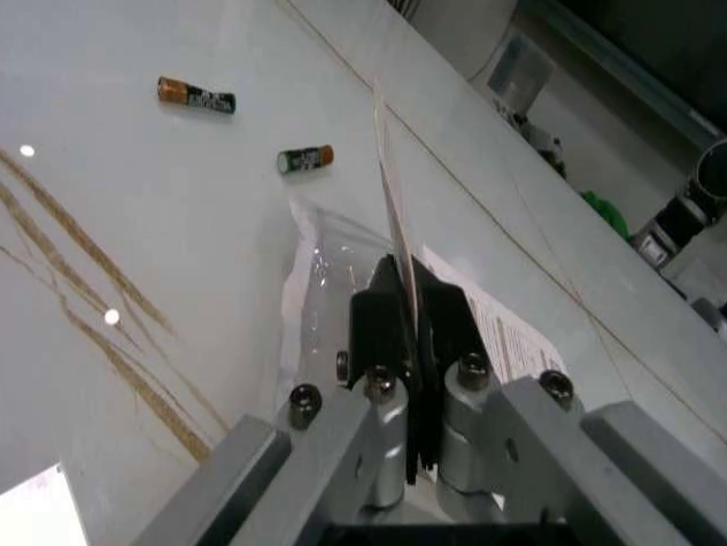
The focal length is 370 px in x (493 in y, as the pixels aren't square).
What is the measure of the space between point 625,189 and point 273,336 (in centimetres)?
219.0

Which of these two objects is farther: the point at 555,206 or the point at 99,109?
the point at 555,206

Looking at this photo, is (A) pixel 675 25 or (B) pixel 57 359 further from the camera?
(A) pixel 675 25

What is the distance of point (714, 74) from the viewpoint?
1492mm

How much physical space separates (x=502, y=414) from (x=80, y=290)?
4.79 inches

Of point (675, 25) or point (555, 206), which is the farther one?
point (675, 25)

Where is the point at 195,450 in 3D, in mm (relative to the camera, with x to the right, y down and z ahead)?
(-46, 37, 102)

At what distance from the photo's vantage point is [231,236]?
0.511 feet

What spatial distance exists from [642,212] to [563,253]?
6.134 ft

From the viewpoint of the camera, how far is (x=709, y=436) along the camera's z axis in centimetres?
27.0

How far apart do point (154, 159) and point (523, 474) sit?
164mm

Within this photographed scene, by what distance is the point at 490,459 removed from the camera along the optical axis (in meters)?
0.08

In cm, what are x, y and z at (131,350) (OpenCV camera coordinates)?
(-6.9, 1.7, 10.9)

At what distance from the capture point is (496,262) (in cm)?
26.6

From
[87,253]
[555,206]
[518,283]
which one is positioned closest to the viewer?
[87,253]

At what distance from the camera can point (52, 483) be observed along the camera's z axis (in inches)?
3.29

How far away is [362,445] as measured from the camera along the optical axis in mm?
77

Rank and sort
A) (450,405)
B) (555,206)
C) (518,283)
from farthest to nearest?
(555,206) > (518,283) > (450,405)

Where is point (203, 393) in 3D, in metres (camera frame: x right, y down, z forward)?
(-0.048, 0.027, 0.112)

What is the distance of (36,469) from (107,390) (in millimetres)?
20

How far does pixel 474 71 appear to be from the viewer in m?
2.16

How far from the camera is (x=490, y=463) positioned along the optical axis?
0.278 ft

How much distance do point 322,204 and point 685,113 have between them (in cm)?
199.2
